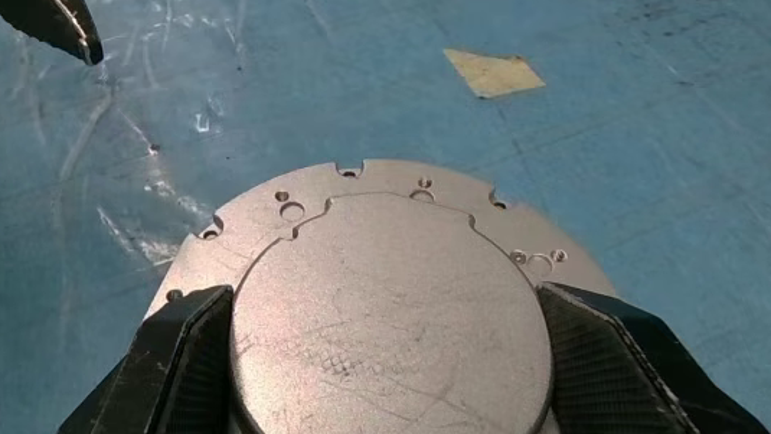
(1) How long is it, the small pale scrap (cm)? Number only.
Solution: 2.9
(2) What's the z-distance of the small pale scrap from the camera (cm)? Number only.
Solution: 19.5
